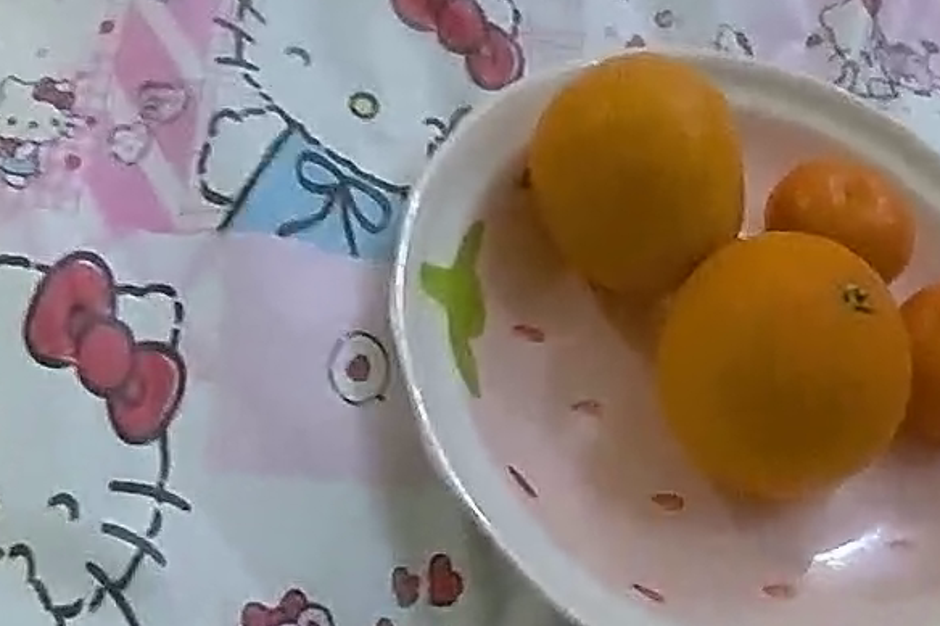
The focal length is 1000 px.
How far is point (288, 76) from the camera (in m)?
0.27
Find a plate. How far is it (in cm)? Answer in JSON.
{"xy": [905, 578], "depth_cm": 23.2}
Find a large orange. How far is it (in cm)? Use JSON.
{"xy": [779, 345], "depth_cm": 20.7}
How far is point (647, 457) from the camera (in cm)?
24.6
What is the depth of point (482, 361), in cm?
24.1
